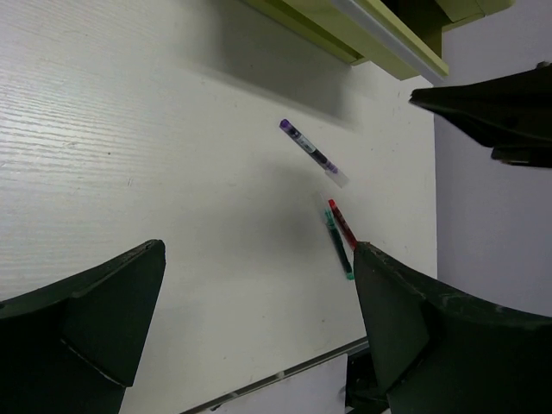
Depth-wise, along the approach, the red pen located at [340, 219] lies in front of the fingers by 202 millimeters.
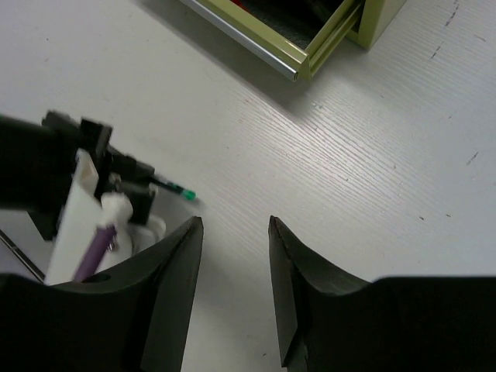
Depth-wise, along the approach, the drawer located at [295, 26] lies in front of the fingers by 233 millimeters.
